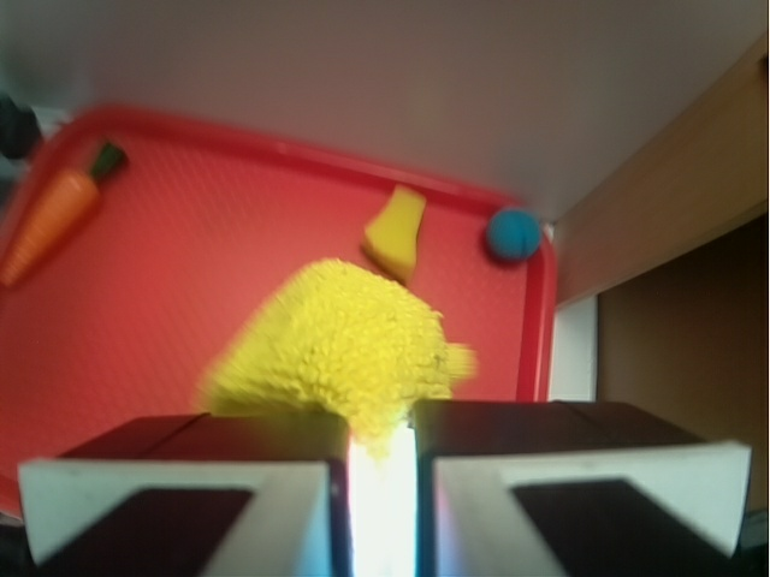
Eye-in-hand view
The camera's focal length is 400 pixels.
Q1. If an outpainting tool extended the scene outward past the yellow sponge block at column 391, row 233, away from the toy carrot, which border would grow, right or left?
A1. Right

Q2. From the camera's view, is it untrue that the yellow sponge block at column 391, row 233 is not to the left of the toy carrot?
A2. No

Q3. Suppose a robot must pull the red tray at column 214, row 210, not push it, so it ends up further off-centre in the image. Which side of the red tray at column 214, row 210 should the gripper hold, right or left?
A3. Left

